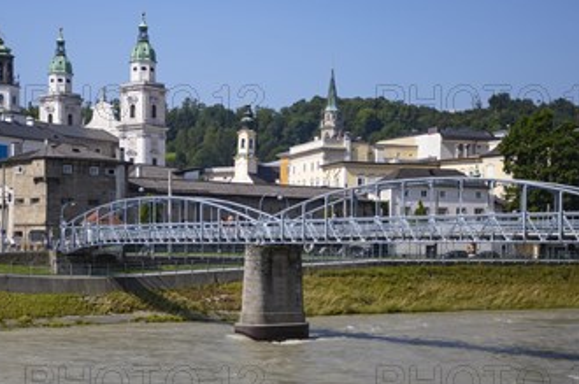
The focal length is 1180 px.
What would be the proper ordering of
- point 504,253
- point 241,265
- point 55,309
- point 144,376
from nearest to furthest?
point 144,376
point 55,309
point 241,265
point 504,253

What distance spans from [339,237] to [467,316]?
15029mm

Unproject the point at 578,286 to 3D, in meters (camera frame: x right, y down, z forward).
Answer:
(16.47, 5.40, 69.26)

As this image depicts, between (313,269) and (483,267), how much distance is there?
35.6 feet

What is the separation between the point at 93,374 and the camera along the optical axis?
3528cm

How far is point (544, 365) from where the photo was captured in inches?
1521

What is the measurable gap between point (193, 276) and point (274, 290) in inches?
513

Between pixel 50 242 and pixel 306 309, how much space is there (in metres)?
16.4

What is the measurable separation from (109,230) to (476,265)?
2195 cm

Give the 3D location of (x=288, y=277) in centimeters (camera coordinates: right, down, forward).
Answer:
(-5, 344, 4752)

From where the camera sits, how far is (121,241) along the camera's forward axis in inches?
2254

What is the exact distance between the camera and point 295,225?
4850 centimetres

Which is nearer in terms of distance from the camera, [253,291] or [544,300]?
[253,291]

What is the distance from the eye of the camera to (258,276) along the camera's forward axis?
47078 mm

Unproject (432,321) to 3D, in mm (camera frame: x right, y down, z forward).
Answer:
(6618, 6028, 55764)

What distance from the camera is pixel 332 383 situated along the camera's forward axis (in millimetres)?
34617

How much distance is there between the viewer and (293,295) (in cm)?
4734

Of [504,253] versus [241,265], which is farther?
[504,253]

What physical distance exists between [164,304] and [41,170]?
20.5m

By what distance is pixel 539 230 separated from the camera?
39.9 meters

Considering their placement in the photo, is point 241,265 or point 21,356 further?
point 241,265

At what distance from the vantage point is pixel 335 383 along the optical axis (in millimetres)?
34625

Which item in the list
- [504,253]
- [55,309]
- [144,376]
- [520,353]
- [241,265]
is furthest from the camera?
[504,253]
